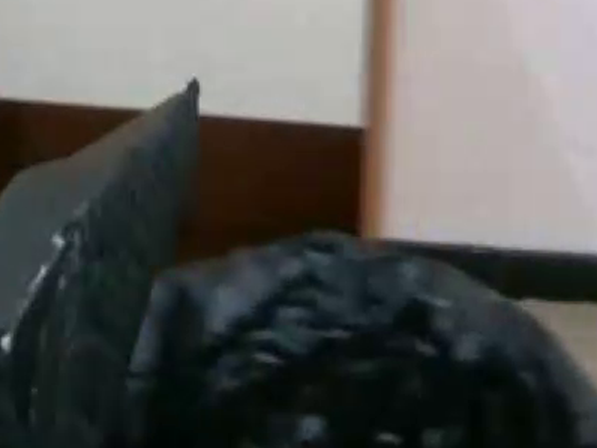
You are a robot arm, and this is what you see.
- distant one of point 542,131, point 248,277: point 542,131
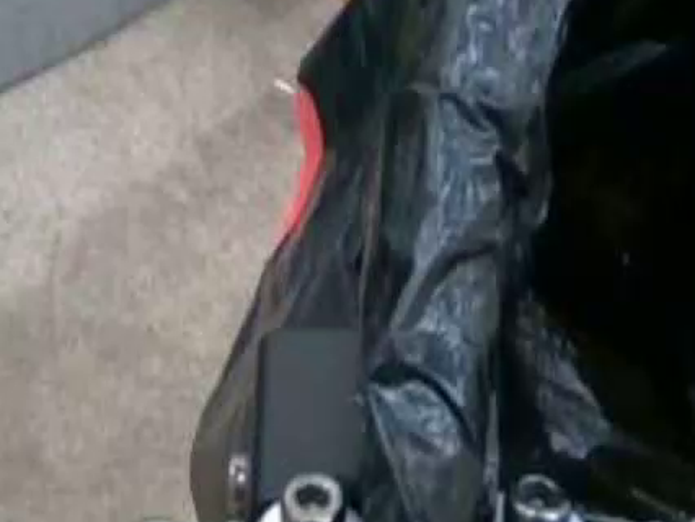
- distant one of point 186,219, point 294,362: point 186,219
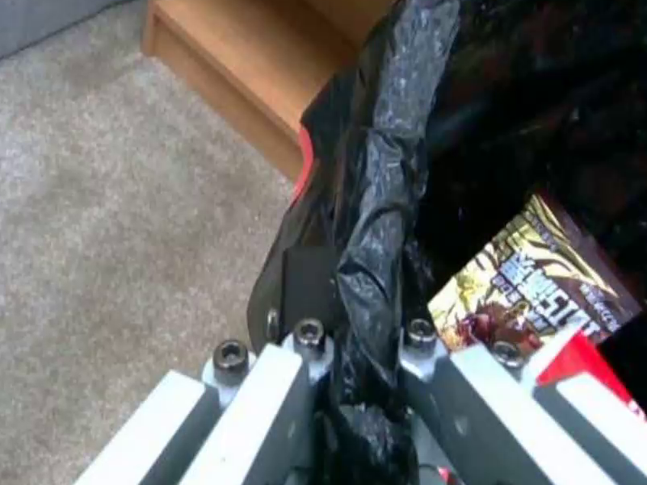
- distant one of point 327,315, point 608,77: point 608,77
